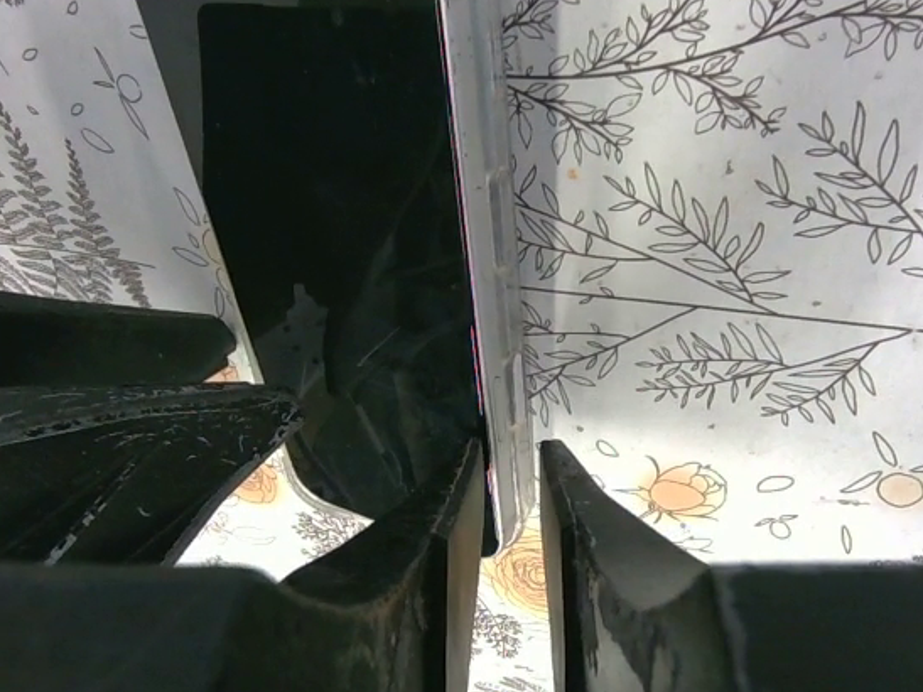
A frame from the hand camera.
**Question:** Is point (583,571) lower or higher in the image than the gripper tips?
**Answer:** lower

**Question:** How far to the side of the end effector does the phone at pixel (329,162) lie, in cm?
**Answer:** left: 3.7 centimeters

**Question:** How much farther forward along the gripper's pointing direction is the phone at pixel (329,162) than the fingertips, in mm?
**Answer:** 42 millimeters

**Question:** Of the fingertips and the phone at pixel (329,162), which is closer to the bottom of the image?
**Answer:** the fingertips

